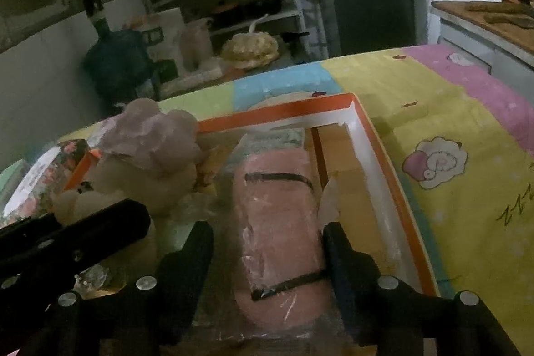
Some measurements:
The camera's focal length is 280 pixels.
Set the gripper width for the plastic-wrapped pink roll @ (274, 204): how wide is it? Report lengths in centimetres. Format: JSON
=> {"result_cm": 3.2}
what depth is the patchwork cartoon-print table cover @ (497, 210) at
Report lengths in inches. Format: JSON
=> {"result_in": 5.6}
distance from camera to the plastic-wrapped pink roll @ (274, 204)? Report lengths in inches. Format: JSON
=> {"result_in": 4.7}
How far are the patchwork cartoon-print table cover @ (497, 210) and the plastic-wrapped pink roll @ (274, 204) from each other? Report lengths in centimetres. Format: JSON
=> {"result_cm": 15.7}
